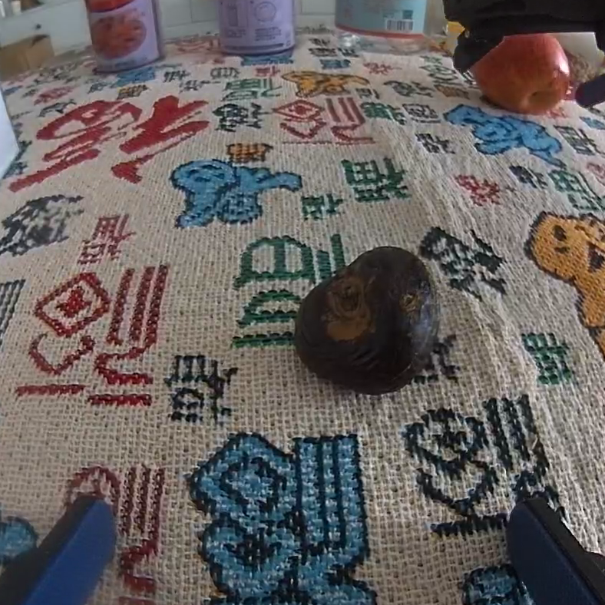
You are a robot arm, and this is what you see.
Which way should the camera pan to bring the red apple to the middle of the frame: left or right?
right
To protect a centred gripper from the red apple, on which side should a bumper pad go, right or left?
right
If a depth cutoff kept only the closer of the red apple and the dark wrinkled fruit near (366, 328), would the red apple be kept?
no
